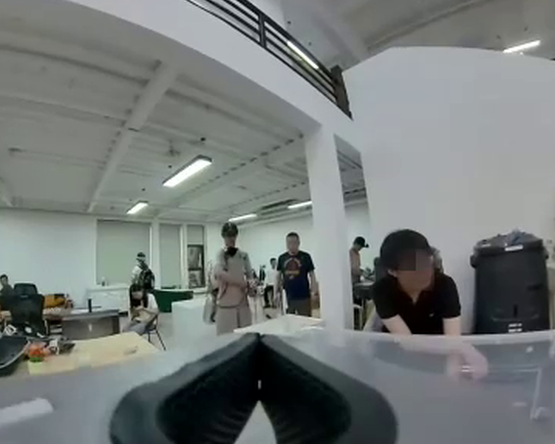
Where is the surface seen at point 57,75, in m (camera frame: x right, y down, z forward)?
(-1.717, -1.183, 1.209)

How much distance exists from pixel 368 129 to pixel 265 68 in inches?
67.24

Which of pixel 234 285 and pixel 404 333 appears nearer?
pixel 404 333

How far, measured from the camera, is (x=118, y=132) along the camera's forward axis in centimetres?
219.6

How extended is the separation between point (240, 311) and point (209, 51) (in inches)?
89.92

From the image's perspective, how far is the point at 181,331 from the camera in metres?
3.88

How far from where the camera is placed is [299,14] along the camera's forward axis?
3.21 meters

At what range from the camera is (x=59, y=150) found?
2.22m

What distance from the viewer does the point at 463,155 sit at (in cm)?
211.6

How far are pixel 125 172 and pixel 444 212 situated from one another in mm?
4408

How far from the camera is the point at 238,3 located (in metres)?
1.94

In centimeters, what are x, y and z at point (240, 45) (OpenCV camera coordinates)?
(-26.3, -135.5, 152.7)

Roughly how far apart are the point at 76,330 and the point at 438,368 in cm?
367.6

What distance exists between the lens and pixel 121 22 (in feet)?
2.99

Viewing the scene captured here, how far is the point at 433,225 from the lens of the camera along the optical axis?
7.514 feet

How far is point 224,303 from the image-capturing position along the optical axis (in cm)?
226.6

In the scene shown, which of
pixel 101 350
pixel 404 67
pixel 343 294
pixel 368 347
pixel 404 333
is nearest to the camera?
pixel 368 347

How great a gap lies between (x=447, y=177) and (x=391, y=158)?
0.68 m

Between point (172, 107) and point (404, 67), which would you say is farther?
point (404, 67)

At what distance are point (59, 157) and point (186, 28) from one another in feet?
8.75

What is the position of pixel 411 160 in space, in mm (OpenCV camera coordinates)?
(1555, -705, 2481)

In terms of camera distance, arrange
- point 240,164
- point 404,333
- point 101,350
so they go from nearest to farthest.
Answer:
point 404,333, point 101,350, point 240,164
